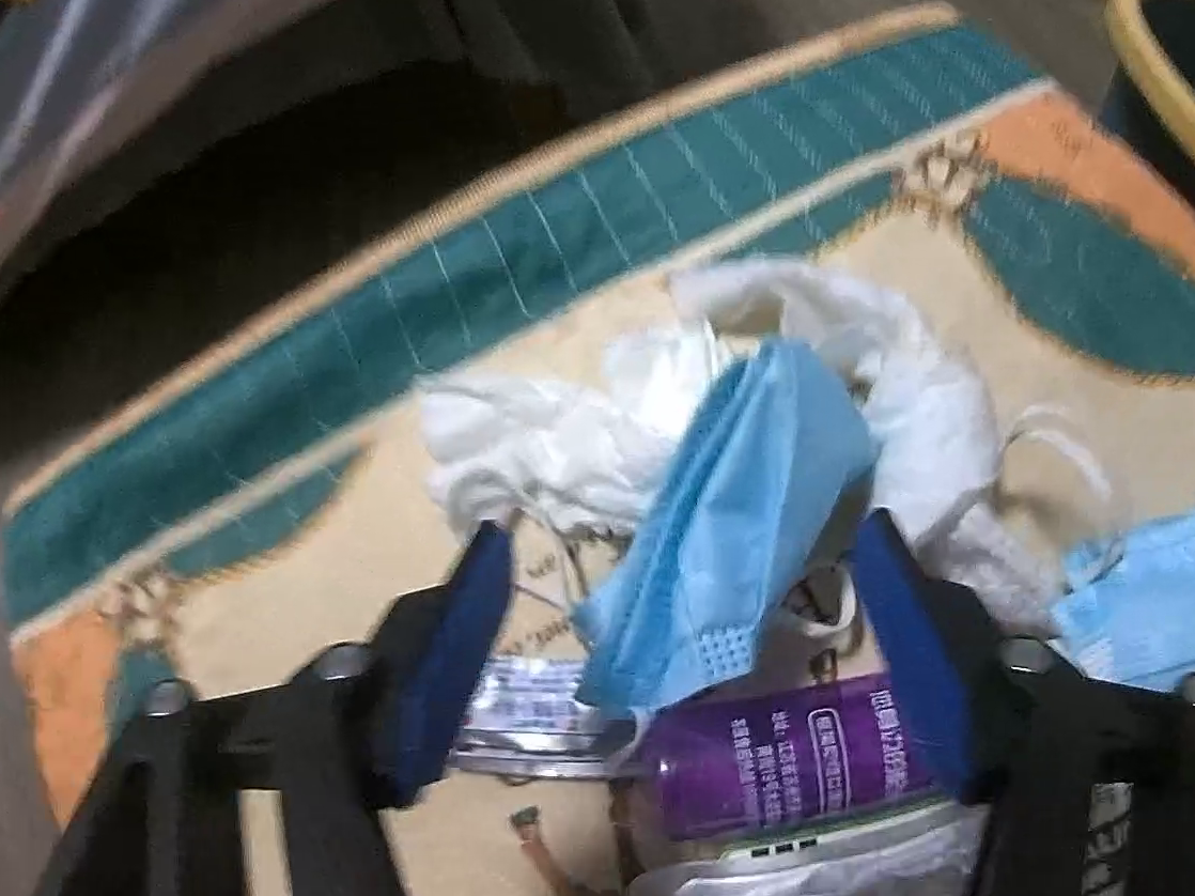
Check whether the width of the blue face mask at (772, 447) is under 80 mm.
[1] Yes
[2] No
1
